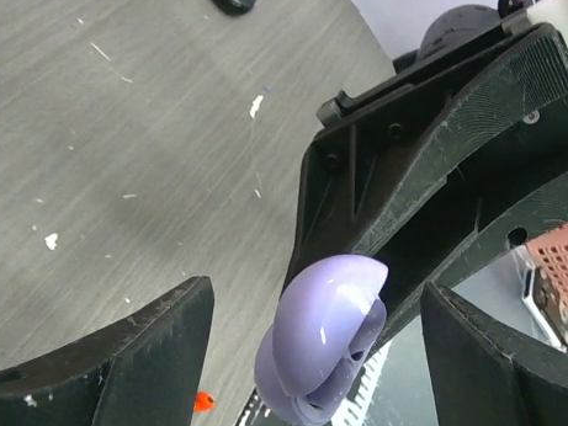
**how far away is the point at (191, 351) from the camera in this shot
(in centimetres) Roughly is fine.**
12

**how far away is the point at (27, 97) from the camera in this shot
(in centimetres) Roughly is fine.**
34

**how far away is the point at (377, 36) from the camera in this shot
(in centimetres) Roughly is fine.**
71

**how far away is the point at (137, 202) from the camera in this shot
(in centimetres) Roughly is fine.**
37

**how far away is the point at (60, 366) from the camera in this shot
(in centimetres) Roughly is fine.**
8

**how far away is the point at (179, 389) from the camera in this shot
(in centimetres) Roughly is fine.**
11

